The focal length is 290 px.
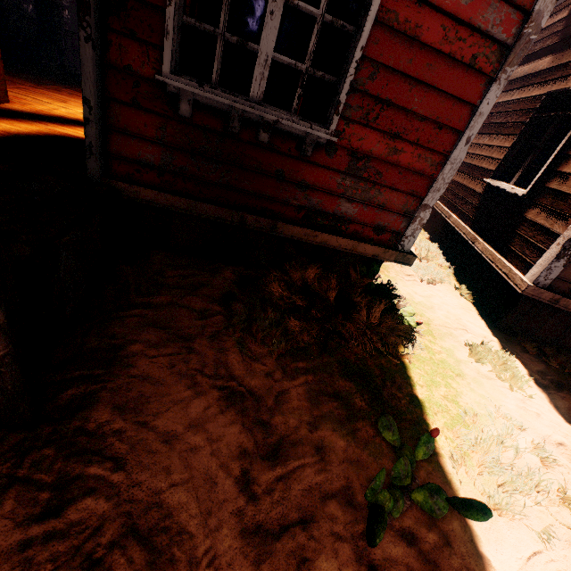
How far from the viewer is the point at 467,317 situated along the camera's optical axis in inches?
159

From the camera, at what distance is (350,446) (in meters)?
1.85

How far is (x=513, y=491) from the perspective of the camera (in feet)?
6.15

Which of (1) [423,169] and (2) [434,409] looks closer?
(2) [434,409]

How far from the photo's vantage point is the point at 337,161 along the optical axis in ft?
8.78

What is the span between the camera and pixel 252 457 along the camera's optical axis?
63.8 inches

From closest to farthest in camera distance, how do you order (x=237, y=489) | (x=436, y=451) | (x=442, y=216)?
1. (x=237, y=489)
2. (x=436, y=451)
3. (x=442, y=216)

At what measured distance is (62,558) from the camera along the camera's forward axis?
3.84ft

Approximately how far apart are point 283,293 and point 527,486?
227 centimetres

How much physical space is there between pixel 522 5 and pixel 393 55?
3.30ft

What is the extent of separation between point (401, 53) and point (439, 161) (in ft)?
3.31

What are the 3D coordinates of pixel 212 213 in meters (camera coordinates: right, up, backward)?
(-0.69, 0.68, -2.71)

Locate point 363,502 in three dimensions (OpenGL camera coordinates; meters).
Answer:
(0.44, -1.22, -1.61)

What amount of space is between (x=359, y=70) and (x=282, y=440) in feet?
9.22

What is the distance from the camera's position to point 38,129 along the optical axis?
2992 millimetres

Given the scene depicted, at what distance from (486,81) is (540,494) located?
10.7 feet

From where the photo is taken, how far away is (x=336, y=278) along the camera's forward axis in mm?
3193

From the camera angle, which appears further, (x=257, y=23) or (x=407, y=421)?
(x=257, y=23)

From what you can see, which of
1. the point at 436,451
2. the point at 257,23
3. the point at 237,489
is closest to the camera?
the point at 237,489

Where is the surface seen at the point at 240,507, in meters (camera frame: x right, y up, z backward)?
(-0.23, -1.11, -1.43)

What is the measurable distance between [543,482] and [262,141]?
11.3ft

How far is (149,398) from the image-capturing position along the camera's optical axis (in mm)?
1713

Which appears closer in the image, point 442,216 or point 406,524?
point 406,524
